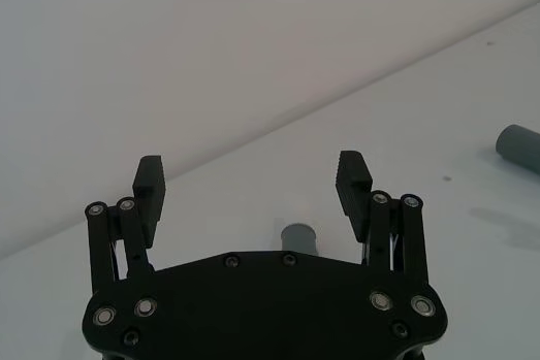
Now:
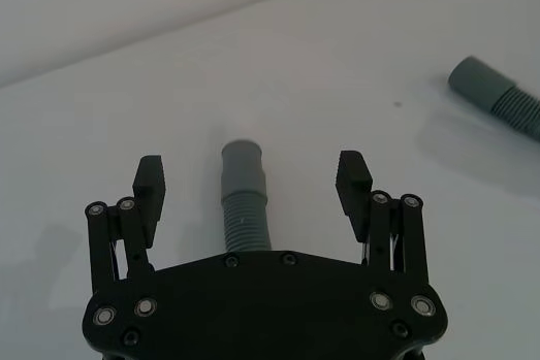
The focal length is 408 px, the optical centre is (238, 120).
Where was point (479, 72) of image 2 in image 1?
[522, 138]
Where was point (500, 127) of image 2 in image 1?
out of view
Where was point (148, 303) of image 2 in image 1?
on the gripper
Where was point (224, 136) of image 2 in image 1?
[282, 222]
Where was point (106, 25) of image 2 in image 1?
[186, 145]
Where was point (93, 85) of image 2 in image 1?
[177, 192]
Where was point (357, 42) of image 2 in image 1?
[403, 130]
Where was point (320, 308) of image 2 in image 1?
on the gripper
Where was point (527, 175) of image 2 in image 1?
out of view
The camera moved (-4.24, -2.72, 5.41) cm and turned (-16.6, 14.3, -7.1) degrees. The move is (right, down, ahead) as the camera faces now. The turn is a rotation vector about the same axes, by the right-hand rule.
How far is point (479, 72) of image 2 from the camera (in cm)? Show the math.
Same point in image 1: (522, 138)
Lens distortion: small
With the camera's turn undone = (522, 138) rotated by (16.6, -14.3, 7.1) degrees = (397, 49)
Parallax in x = 397 − 479 = -82 px
Pixels from centre = 397 − 238 = 159 px
Depth = (focal length × move right − pixels from centre × move ahead) ÷ parallax = (408 × (-4.24) − 159 × 5.41) ÷ (-82) = (-1729.92 − 860.19) ÷ (-82) = -2590.11 ÷ (-82) = 31.6 cm
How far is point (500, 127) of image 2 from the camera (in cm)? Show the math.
Same point in image 1: out of view, so can't triangulate
Estimated depth ≈ 32.7 cm
